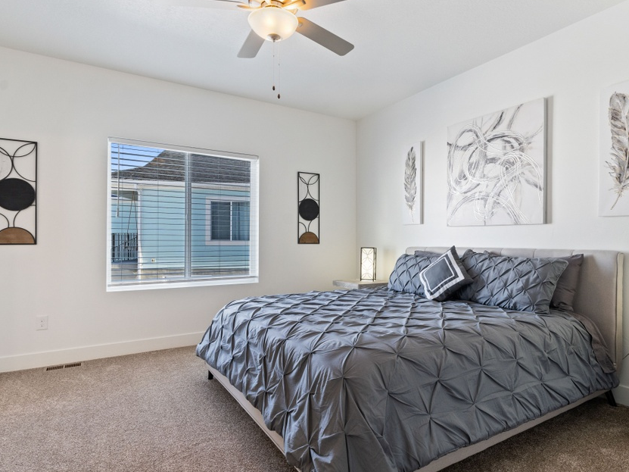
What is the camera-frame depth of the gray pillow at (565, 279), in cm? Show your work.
Edge pixels: (573, 254), (561, 310)
True span parallel to the image plane ~ 38.3 cm
Apparent span = sqrt((573 - 561)**2 + (310 - 254)**2) = 57 px
Focal length ~ 410 px
Distance from the camera = focal length * true span / apparent span = 410 * 38.3 / 57 = 275.5 cm
